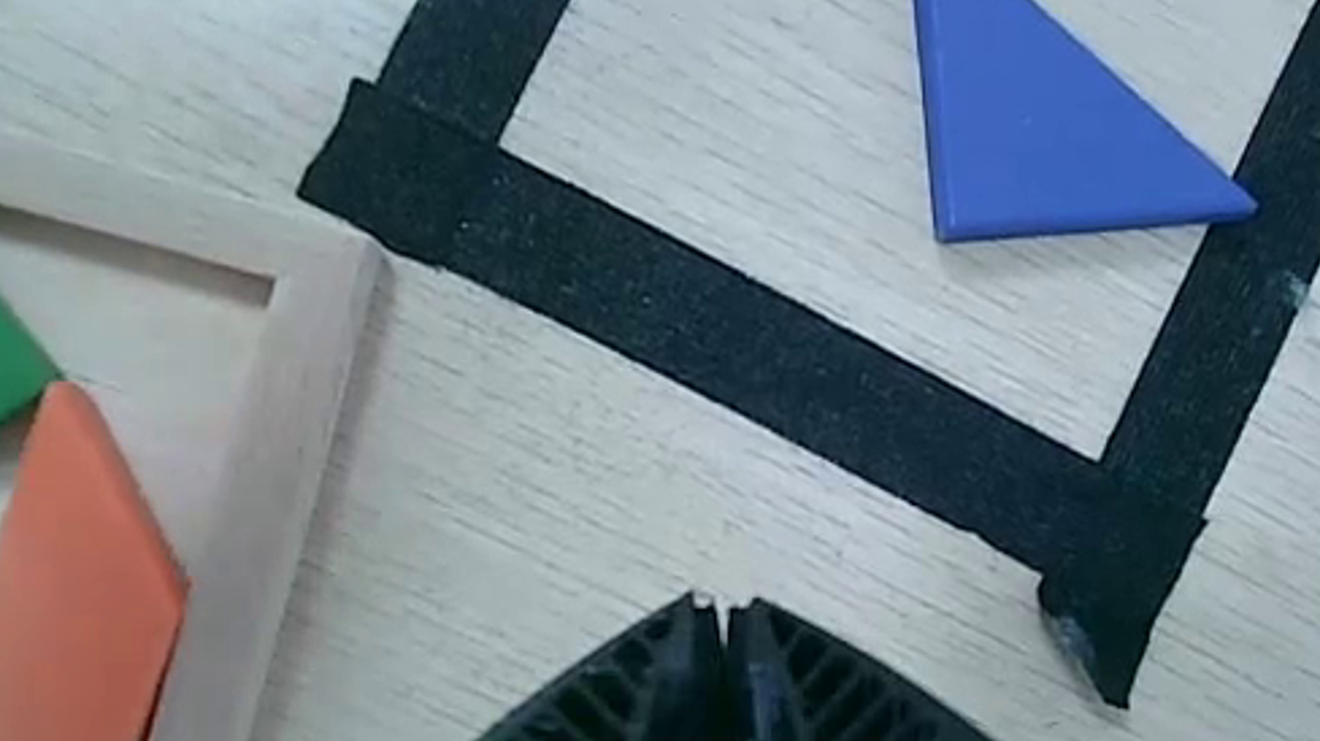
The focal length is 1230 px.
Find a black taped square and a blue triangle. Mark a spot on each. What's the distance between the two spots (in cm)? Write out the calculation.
Black taped square: pixel (758, 355), depth: about 18.0 cm
Blue triangle: pixel (1042, 109), depth: about 17.7 cm
Gap in the image plane: about 5.4 cm
Depth gap = 18.0 - 17.7 = 0.3 cm
Distance = sqrt(gap in the image plane^2 + depth gap^2) = sqrt(5.4^2 + 0.3^2) = 5.4 cm
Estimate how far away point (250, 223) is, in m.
0.172
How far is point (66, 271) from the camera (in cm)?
16.9
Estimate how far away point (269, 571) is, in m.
0.173
